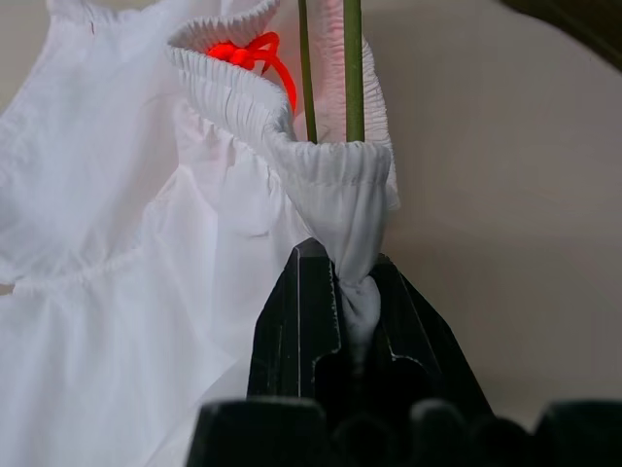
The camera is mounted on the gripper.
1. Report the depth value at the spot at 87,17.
About 27.3 cm
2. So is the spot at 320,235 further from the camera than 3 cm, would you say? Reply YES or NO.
YES
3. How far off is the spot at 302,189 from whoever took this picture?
About 6.5 cm
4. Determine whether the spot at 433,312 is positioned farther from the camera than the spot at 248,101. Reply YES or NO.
NO
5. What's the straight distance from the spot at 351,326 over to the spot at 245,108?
About 6.3 cm
